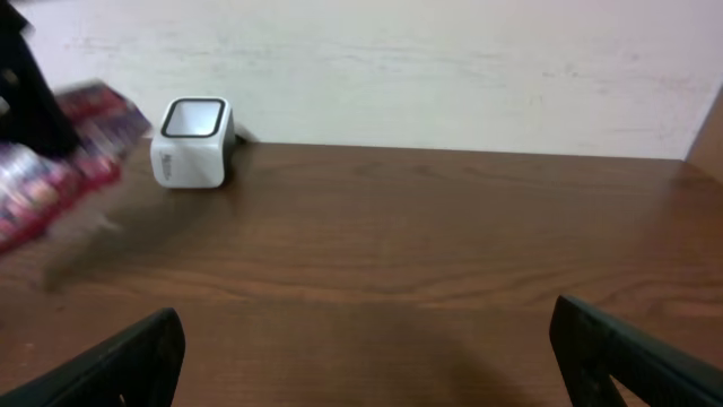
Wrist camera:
From the spot where the gripper fingertips meet, where is the scanner? I want three numbers in inches, along the camera axes x right, y down, z forward. Answer: (-7.9, -4.2, 14.0)
